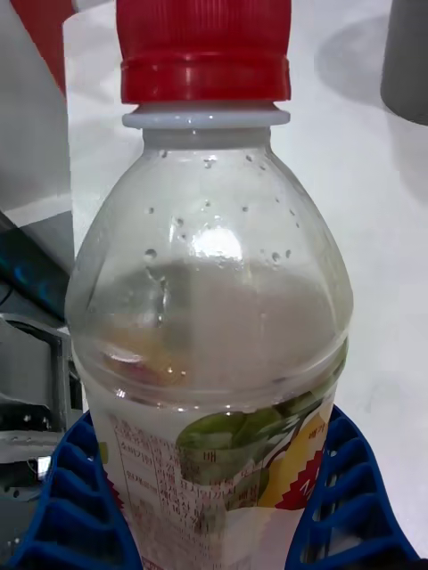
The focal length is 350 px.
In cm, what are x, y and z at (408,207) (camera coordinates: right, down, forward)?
(20.4, -8.2, 35.7)

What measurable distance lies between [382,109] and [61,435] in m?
0.62

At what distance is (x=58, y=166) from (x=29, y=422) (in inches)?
36.42

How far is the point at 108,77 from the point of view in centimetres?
59.8

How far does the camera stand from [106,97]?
564 mm

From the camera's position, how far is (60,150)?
109.5 cm

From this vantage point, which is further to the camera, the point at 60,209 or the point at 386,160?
the point at 60,209

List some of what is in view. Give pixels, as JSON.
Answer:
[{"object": "plastic bottle", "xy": [210, 293]}]

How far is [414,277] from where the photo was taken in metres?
0.32

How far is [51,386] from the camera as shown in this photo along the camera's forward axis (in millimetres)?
517

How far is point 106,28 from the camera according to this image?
0.69 m

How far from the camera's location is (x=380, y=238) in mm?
346

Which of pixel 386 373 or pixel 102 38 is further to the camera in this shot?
pixel 102 38

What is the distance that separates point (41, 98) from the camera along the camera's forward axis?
0.97 meters

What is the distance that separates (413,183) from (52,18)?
939mm

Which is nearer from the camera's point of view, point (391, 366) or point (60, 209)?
point (391, 366)

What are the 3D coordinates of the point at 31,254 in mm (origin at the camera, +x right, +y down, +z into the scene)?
(-598, -112, 1167)

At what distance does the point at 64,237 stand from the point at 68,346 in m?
0.75
